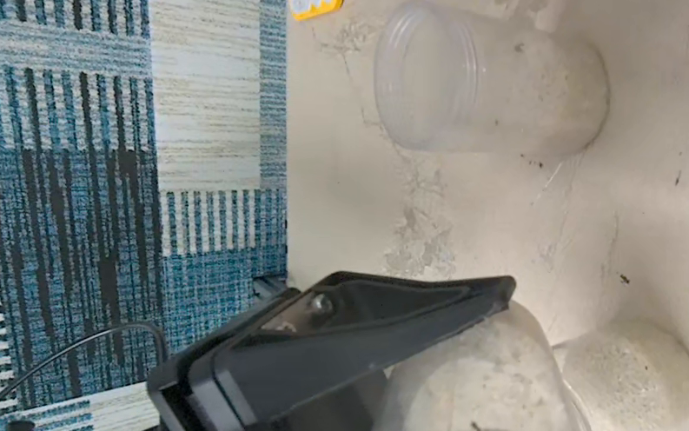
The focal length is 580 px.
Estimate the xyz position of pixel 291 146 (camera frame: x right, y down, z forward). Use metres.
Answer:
(-0.046, -0.065, 0.686)

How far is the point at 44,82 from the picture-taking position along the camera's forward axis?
66.1cm

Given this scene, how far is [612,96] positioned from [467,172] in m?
0.137

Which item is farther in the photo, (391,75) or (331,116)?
(331,116)

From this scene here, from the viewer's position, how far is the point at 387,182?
53.8 cm

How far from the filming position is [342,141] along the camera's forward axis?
596mm

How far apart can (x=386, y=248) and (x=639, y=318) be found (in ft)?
0.875

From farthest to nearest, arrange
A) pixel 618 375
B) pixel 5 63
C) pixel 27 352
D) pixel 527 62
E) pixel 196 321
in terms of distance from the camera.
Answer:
pixel 196 321
pixel 27 352
pixel 5 63
pixel 527 62
pixel 618 375

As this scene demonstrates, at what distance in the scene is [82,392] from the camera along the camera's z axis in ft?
2.423

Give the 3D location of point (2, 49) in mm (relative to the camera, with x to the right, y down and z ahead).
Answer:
(-277, -125, 641)

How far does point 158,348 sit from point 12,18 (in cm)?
33.4

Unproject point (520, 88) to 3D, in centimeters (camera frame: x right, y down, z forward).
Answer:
(8.9, -6.0, 29.3)

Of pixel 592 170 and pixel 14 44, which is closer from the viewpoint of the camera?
pixel 592 170

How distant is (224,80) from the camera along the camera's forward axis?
29.00 inches

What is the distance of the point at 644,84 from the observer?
0.311 meters

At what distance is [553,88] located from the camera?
308 millimetres

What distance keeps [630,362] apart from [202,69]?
57.0 centimetres

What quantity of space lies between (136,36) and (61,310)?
272 millimetres

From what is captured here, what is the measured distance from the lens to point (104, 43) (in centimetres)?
67.6

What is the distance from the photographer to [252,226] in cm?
79.3

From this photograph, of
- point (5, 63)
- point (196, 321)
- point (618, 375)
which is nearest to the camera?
point (618, 375)

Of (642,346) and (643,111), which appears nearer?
(642,346)

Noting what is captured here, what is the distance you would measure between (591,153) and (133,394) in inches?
24.47
